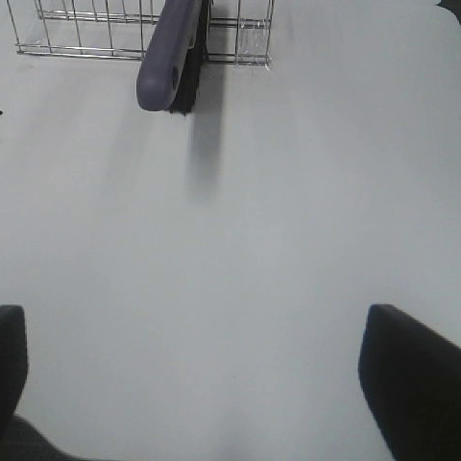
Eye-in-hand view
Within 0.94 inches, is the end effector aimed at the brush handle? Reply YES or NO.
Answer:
NO
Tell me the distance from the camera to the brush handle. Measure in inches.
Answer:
That's 13.4 inches.
